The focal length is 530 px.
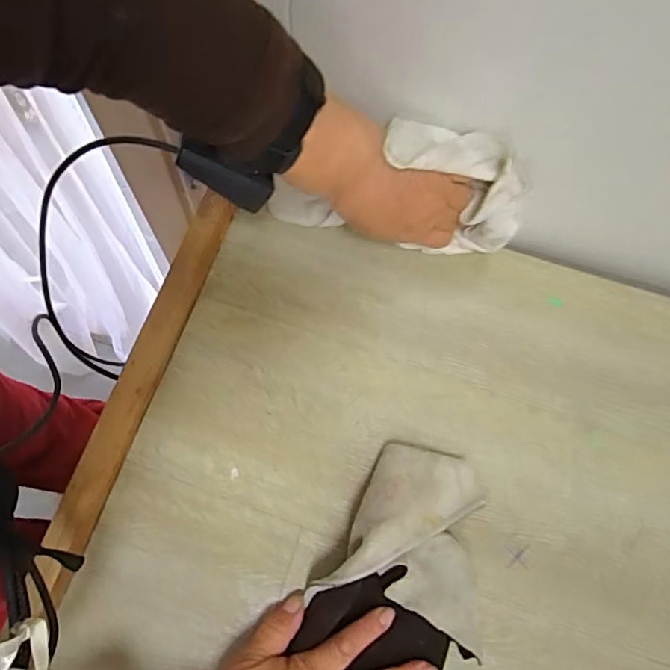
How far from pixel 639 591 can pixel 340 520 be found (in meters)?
0.226

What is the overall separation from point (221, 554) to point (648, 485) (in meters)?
0.340

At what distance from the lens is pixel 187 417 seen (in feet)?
1.426

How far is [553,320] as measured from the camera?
0.481 metres

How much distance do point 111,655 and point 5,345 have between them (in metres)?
1.020

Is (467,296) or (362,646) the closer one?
(362,646)

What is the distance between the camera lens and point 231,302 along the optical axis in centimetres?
46.8

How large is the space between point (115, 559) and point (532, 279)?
421mm

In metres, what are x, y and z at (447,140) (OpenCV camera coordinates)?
(0.079, -0.140, 0.394)

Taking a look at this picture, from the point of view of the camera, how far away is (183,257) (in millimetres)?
434

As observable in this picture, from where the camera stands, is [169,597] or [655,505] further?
[655,505]

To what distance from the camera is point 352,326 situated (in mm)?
468

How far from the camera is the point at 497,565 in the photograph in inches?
16.32

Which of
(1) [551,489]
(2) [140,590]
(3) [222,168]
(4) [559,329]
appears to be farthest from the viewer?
(4) [559,329]

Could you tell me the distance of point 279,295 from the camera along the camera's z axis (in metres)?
0.472

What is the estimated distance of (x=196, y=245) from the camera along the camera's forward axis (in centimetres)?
44.0

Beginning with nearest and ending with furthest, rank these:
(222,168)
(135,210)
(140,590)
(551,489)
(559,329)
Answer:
(222,168), (140,590), (551,489), (559,329), (135,210)

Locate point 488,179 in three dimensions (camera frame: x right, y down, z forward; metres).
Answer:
(0.110, -0.114, 0.404)

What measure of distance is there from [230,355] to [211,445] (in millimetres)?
79

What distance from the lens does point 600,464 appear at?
44.1cm

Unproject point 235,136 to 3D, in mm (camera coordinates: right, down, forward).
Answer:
(-58, -114, 304)

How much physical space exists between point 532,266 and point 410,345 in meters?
0.137
